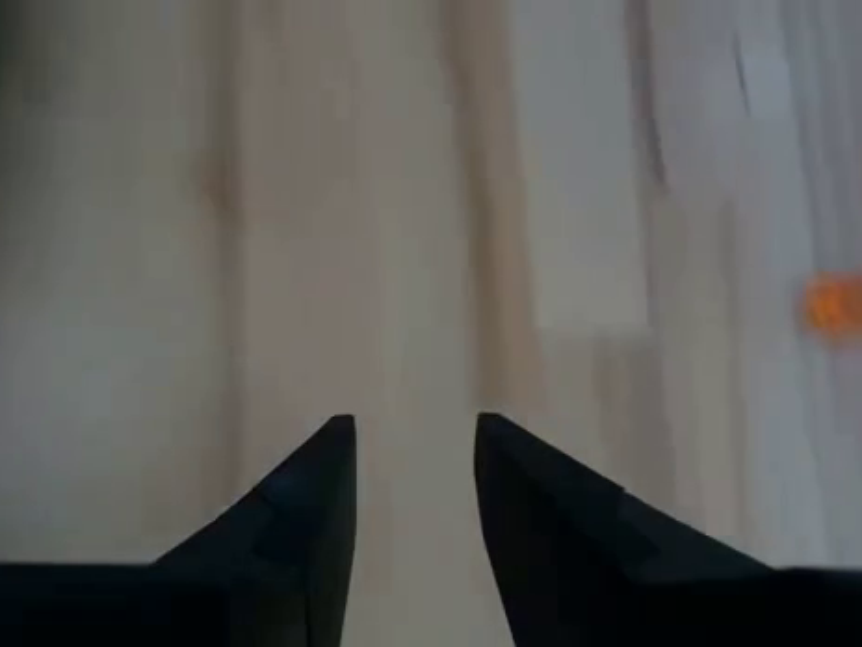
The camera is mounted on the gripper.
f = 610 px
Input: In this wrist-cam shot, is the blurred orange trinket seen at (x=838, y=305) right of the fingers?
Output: yes
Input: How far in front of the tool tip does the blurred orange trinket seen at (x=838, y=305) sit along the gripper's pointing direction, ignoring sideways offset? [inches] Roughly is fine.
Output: ~5 inches
